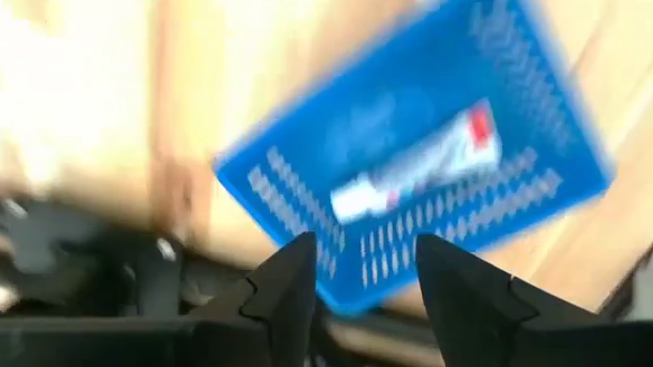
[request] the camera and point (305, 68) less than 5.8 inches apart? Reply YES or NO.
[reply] NO
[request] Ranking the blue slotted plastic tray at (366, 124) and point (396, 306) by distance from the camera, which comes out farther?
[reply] Point (396, 306)
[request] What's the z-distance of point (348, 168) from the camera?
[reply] Approx. 225 millimetres
